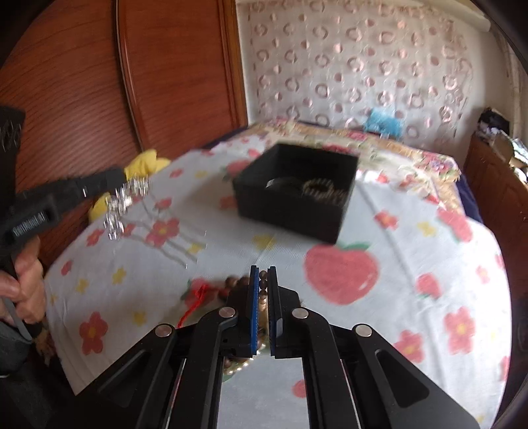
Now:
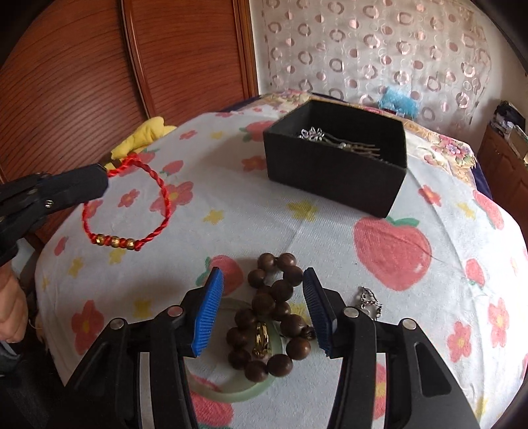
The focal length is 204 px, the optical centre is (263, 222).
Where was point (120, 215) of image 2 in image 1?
[120, 244]
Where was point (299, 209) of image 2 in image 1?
[262, 240]
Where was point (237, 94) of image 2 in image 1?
[226, 125]
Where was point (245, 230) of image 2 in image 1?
[218, 258]
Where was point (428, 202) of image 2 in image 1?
[383, 226]
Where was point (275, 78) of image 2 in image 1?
[264, 106]
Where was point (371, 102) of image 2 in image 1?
[356, 126]
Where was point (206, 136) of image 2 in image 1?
[192, 175]
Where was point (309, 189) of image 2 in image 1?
[271, 224]
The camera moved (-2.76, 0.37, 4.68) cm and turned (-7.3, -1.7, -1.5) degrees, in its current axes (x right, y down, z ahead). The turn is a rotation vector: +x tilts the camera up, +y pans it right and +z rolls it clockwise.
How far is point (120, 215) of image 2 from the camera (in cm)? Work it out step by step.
Match in image 1: (120, 244)
Lens distortion: too large to triangulate
Depth by eye ~ 20.3 cm
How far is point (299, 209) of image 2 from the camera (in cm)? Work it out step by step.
Match in image 1: (262, 240)
Lens distortion: small
Corrected for the turn = (262, 240) rotated by (7.3, 1.7, 1.5) degrees = (268, 214)
Disparity in x = 268 - 299 = -31 px
Pixels from centre = 268 - 263 = 5 px
Depth = (focal length * move right - pixels from centre * move ahead) / disparity = (204 * (-2.76) - 5 * 4.68) / (-31) = (-563.04 - 23.4) / (-31) = -586.44 / (-31) = 18.9 cm
